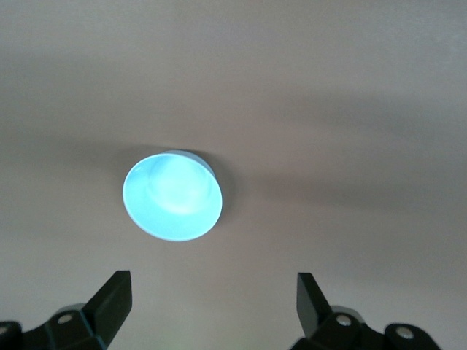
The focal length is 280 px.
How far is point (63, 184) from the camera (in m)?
0.389
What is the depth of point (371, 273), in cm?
42.9
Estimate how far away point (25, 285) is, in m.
0.477
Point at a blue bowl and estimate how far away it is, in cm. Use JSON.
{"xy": [172, 196], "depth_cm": 38.6}
